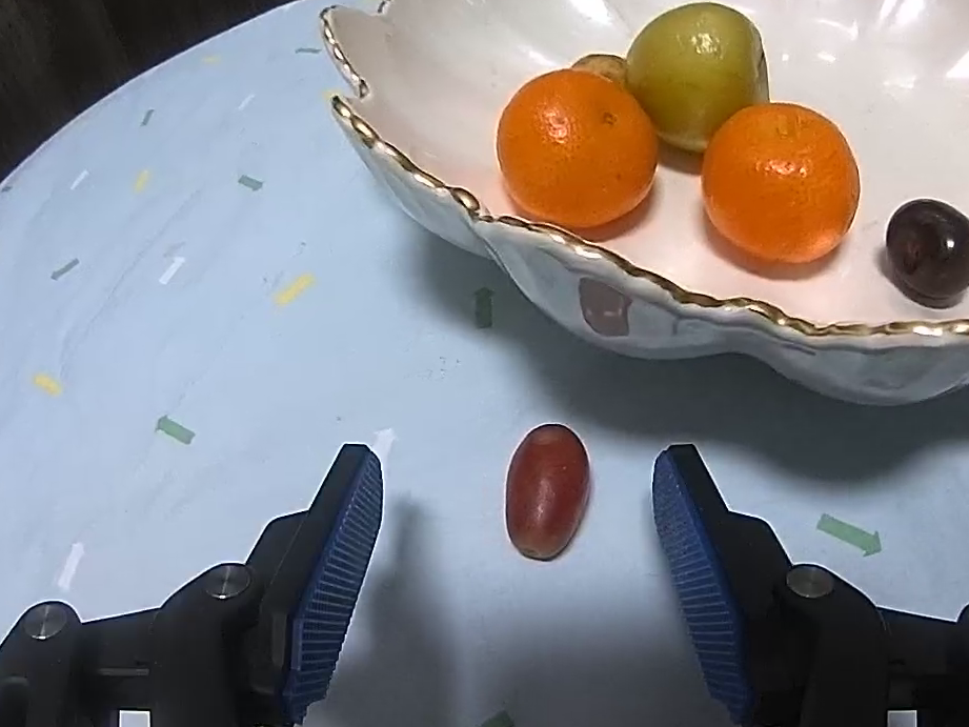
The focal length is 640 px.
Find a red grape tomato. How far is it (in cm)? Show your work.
Position in the image: (546, 491)
Edge pixels: (538, 560), (557, 424)
Span in the image = sqrt((557 - 538)^2 + (560 - 424)^2) = 137 px
True span ≈ 3.0 cm
Distance = focal length * true span / span in the image = 640 * 3.0 / 137 = 14.0 cm
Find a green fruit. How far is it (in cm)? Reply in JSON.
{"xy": [694, 72], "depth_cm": 17.1}
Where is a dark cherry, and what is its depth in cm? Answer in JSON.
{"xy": [933, 251], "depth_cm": 13.9}
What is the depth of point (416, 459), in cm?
15.1
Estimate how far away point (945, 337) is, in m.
0.075
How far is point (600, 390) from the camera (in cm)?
15.8
